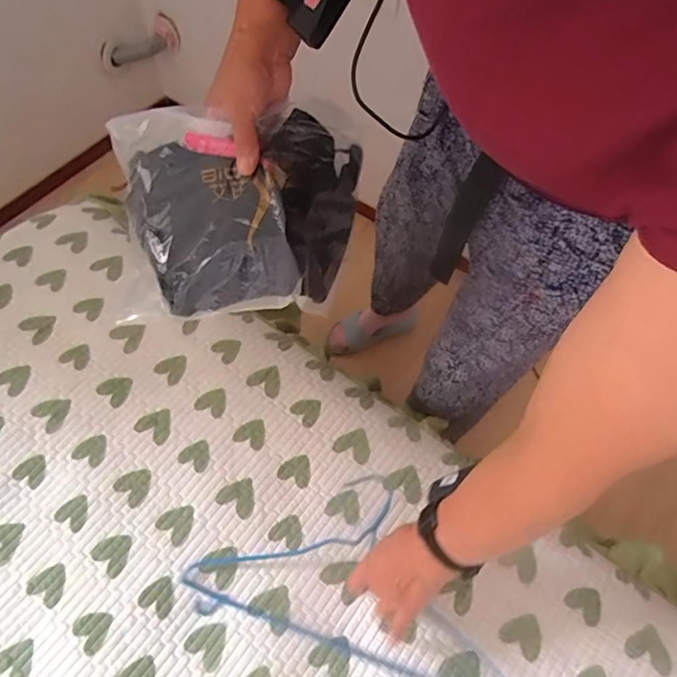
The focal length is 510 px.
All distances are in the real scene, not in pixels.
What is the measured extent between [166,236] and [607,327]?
1.429ft

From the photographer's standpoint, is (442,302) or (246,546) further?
(442,302)

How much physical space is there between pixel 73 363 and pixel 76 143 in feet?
3.463

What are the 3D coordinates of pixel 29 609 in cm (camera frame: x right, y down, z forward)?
(-37.0, 32.4, 58.8)

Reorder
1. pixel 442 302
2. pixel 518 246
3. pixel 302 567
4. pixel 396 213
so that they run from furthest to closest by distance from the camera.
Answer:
pixel 442 302, pixel 396 213, pixel 302 567, pixel 518 246

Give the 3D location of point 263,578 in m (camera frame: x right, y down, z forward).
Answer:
(-0.094, 0.298, 0.617)

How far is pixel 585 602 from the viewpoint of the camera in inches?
24.36

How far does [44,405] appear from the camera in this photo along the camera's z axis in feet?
2.358

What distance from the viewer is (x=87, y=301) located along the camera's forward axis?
805 millimetres

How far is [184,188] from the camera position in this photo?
51.7 centimetres

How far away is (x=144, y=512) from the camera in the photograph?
0.653 metres

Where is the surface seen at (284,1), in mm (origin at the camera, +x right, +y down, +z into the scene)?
(-47, -291, 448)

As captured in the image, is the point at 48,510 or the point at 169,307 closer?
the point at 169,307

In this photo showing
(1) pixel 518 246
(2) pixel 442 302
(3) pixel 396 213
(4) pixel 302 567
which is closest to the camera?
(1) pixel 518 246

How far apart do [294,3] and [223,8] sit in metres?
1.512

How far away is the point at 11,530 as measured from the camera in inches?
24.96

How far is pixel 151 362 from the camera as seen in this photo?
76.8 cm

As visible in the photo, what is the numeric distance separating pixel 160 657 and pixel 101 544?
0.155m

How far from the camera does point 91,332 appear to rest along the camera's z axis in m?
0.781

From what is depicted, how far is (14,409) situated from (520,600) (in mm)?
726

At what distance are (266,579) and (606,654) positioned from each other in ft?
1.350

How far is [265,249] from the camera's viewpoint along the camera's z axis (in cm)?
50.1

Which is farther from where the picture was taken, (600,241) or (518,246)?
(518,246)
